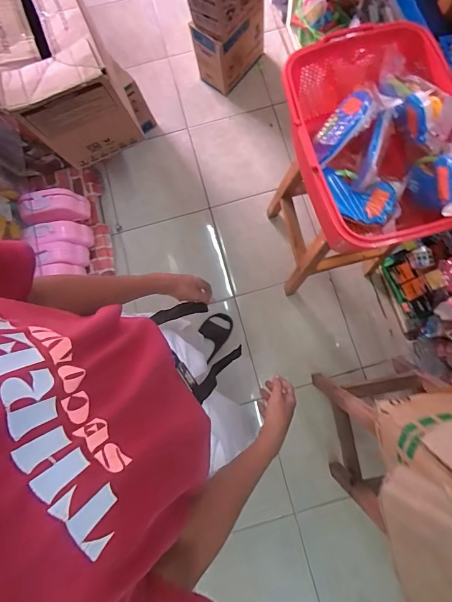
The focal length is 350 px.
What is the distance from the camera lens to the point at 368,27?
571mm

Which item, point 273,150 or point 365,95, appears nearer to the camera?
point 365,95

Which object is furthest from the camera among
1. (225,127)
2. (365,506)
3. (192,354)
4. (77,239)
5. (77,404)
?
(225,127)

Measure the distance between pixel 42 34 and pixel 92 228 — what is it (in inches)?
25.69

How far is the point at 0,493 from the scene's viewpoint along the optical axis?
204mm

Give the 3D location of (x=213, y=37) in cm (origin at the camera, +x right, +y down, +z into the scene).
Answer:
(-4.2, -100.6, 120.6)

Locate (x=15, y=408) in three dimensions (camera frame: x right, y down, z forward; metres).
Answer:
(-0.118, 0.057, 0.224)

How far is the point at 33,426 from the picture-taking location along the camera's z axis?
233mm

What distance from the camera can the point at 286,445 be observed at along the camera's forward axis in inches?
53.91

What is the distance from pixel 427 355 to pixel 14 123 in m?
1.64

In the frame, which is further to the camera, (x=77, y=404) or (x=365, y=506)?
(x=365, y=506)

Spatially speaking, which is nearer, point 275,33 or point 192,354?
point 192,354

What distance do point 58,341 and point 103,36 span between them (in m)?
1.92

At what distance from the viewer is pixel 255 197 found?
4.678 ft

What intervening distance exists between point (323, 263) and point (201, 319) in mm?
509

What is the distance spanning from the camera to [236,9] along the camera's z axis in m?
1.10

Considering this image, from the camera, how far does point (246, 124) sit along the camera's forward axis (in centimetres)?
143.8

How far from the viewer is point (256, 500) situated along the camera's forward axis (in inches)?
53.77

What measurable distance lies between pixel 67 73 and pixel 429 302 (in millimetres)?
1296

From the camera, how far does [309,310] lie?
4.769 ft

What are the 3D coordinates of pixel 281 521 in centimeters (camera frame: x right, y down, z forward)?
(20.4, 73.1, 133.3)

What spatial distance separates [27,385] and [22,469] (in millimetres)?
46

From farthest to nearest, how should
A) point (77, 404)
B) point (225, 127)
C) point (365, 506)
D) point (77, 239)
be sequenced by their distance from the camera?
1. point (225, 127)
2. point (77, 239)
3. point (365, 506)
4. point (77, 404)
